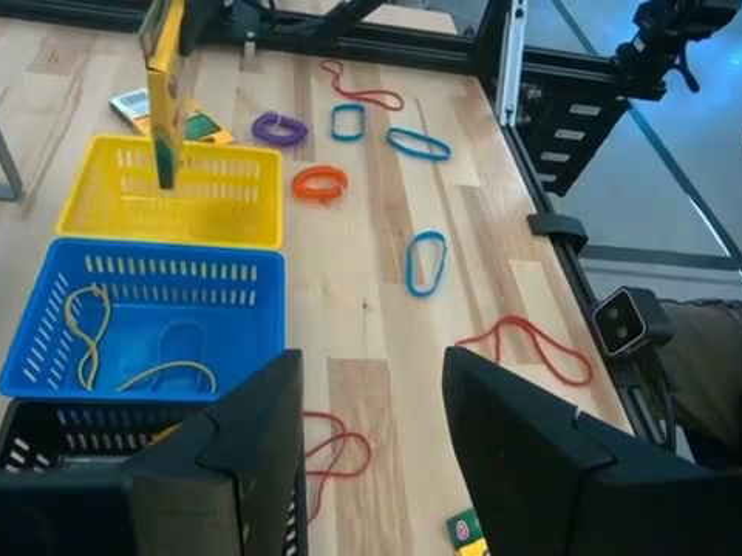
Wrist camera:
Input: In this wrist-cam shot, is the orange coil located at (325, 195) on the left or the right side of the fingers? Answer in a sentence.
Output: Compared with the jaws, the orange coil located at (325, 195) is off to the left.
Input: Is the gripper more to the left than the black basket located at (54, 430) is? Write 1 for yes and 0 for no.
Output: 0
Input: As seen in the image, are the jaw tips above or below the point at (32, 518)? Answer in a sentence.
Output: The jaw tips appear above the point at (32, 518) in the image.
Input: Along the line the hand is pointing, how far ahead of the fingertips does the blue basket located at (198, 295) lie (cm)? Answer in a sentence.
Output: Ignoring sideways offset, the blue basket located at (198, 295) is ahead of the fingertips along the gripper's axis by 25.0 cm.
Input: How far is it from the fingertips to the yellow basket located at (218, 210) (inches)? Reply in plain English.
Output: Straight-line range from the fingertips to the yellow basket located at (218, 210): 14.3 in.
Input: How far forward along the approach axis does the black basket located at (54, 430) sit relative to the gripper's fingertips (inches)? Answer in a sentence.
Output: Projected onto the approach axis, the distance from the fingertips to the black basket located at (54, 430) comes to 5.4 in.
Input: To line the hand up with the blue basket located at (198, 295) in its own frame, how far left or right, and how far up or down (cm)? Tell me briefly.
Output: Shift 11.2 cm left and 8.1 cm down.
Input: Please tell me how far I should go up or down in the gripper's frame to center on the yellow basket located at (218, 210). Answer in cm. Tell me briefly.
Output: You'd move 3.7 cm down.
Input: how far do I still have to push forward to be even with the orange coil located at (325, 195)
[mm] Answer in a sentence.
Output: The orange coil located at (325, 195) lies ahead of the gripper tips, along the gripper axis, by 381 mm.
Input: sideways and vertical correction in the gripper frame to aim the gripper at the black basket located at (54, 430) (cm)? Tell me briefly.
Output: You'd move 16.9 cm left and 11.9 cm down.
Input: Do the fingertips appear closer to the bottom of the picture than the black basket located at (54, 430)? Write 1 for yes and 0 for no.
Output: 0.
